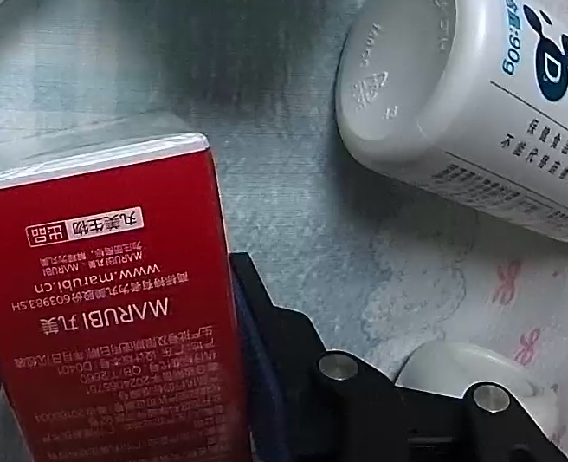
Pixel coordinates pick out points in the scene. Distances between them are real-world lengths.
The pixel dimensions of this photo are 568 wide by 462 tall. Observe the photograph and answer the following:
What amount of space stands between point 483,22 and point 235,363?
7.7cm

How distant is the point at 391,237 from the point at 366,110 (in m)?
0.05

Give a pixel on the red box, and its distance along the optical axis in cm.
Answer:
(95, 292), 8.3 cm

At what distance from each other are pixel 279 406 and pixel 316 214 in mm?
64

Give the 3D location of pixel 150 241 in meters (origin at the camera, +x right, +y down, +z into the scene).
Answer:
(-0.021, 0.002, 0.084)

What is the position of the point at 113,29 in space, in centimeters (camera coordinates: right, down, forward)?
(-3.6, -4.4, 10.7)

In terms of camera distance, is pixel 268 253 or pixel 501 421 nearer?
pixel 501 421

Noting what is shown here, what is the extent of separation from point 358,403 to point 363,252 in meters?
0.07

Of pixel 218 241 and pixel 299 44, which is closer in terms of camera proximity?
pixel 218 241

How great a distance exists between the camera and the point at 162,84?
0.12 meters

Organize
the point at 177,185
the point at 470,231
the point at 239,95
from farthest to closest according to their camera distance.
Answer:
the point at 470,231, the point at 239,95, the point at 177,185

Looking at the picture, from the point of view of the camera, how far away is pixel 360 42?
0.393 feet

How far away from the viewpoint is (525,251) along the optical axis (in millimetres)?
177

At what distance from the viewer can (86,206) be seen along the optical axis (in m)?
0.08

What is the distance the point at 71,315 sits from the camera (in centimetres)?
8.3

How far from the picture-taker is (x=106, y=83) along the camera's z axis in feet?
0.36

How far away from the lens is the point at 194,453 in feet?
0.33

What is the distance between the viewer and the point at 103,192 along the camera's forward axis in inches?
3.11
